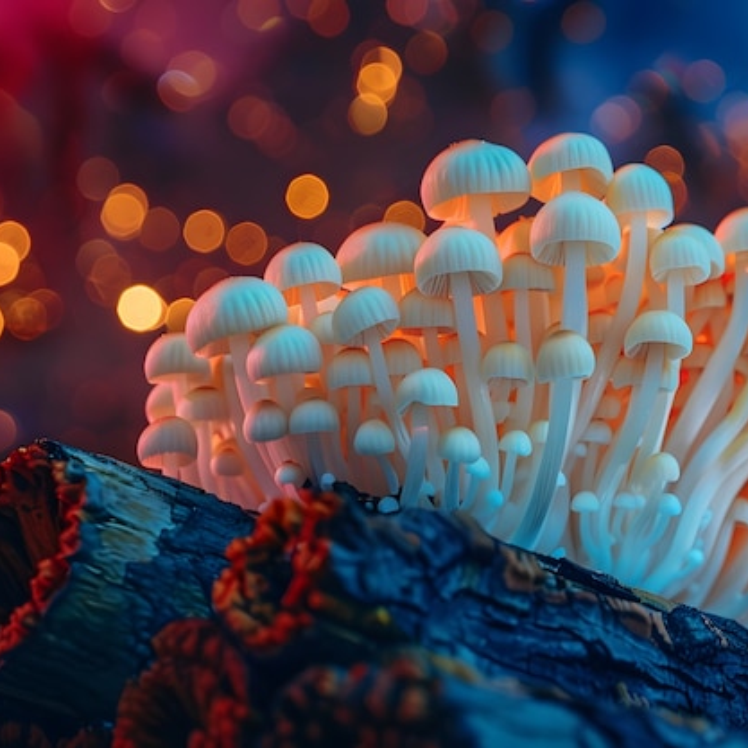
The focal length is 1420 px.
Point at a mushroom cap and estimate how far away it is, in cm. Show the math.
Pixel: (474, 180)
Edges: (420, 189), (526, 171)
Span in pixels = sqrt((526 - 420)^2 + (189 - 171)^2) = 108 px
Actual span ≈ 1.5 cm
Distance = focal length * actual span / span in pixels = 1420 * 1.5 / 108 = 19.7 cm
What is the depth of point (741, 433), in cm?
22.4
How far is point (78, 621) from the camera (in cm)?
16.7
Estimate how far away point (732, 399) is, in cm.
22.6
